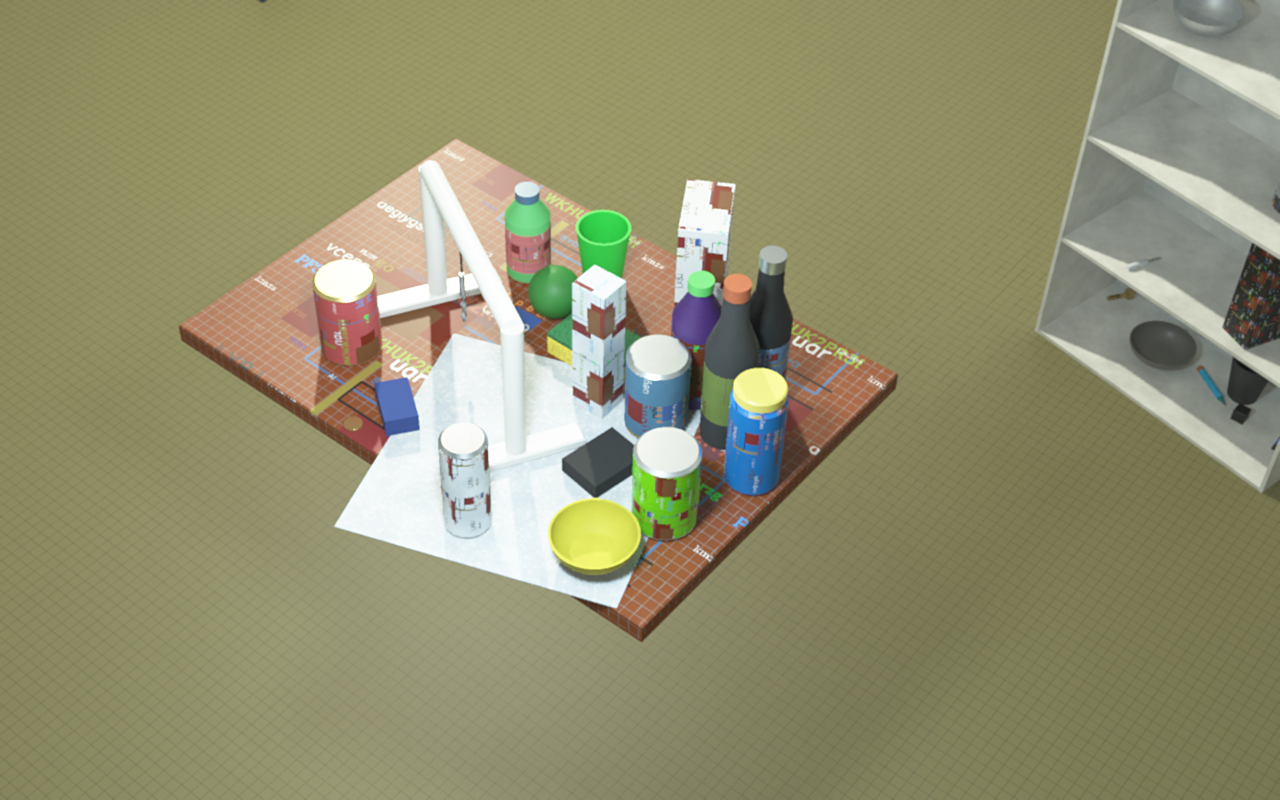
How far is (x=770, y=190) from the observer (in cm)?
378.2

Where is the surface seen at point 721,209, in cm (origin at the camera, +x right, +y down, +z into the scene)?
(9.6, -22.4, 208.1)

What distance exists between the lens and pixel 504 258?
227.6 cm

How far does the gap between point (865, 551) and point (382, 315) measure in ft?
3.94

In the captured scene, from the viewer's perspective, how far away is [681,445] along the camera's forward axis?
6.223ft

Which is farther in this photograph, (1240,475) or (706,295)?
(1240,475)

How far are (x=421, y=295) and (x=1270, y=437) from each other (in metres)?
1.82

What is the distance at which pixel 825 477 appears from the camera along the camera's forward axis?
3.20 meters

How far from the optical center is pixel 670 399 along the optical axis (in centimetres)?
199.8

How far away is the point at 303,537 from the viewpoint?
3.06 metres

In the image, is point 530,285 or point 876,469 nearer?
point 530,285

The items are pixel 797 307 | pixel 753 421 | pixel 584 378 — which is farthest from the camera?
pixel 797 307

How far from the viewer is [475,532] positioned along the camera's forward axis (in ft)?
6.34

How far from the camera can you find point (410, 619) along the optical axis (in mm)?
2945

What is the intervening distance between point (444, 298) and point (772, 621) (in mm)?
1020

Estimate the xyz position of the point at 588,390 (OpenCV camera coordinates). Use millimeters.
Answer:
(-60, -11, 2058)

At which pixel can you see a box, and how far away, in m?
[705,234], 2.054 m

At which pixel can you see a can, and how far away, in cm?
(656, 384), 197.7 cm

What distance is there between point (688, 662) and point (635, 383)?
40.03 inches
